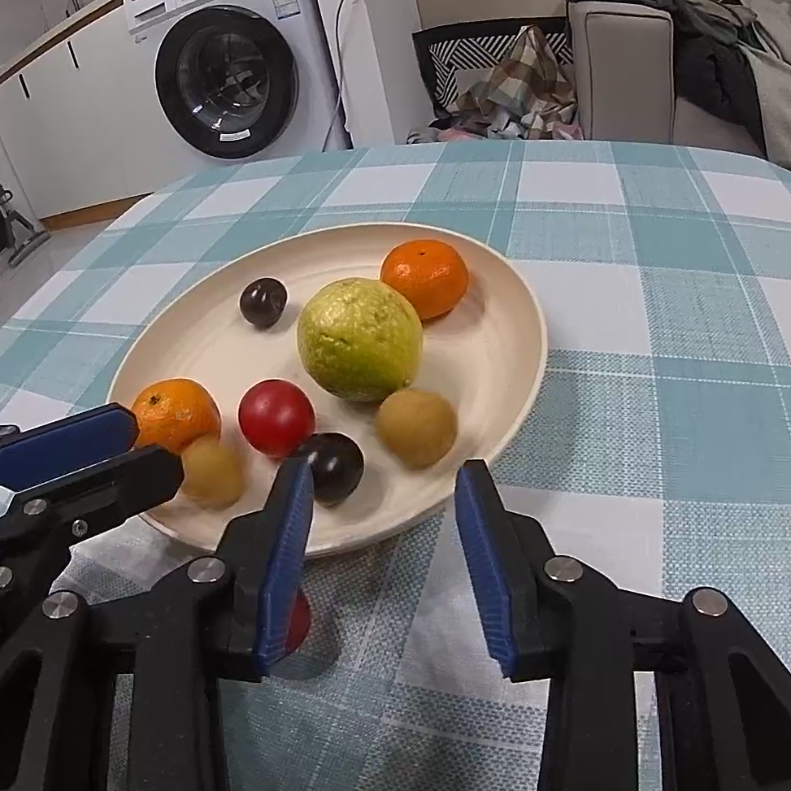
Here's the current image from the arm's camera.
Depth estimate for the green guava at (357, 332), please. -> 17.4 centimeters
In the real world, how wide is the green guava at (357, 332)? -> 4.6 centimeters
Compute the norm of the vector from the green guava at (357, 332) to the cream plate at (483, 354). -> 6.3 centimeters
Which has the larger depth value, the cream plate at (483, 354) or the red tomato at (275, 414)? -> The cream plate
